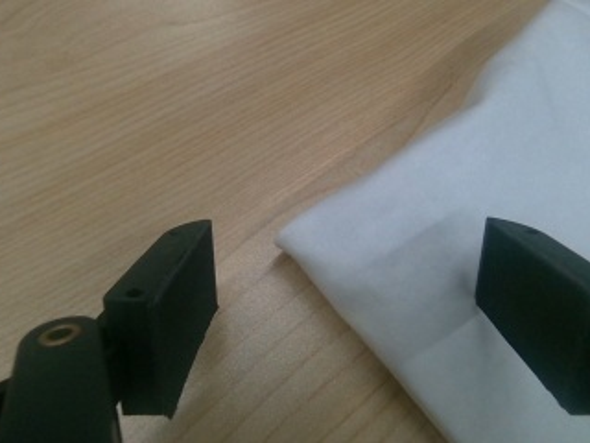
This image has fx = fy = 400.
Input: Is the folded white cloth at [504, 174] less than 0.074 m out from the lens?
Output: No.
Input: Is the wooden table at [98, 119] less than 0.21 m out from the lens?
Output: Yes.
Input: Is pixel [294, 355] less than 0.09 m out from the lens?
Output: No.
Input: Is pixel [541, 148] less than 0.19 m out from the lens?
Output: Yes.
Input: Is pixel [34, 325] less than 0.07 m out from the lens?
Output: No.
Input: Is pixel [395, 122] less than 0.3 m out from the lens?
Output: Yes.
